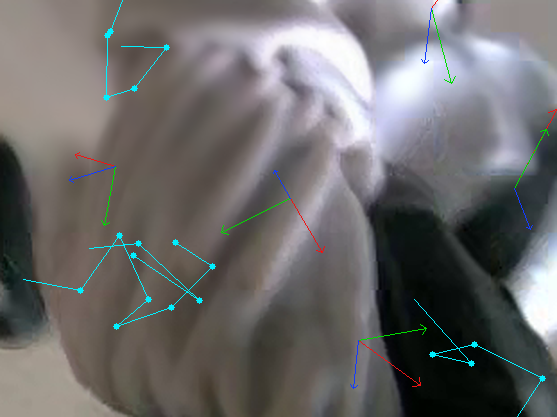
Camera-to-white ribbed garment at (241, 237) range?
Approximately 67 millimeters.
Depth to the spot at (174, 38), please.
Somewhere near 78 millimeters.
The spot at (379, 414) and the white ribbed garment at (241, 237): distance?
Roughly 19 millimeters in a straight line.
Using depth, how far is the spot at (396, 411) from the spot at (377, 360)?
I'd say 5 millimeters.
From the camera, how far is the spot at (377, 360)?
Looks like 64 millimeters.
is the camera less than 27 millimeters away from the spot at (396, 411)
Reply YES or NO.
NO
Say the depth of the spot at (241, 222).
Roughly 68 millimeters from the viewpoint.
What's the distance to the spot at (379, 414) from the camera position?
Estimated at 64 millimeters.
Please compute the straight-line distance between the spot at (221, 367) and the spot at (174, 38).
I get 37 millimeters.
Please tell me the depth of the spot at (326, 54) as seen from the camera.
It's roughly 78 millimeters from the lens.
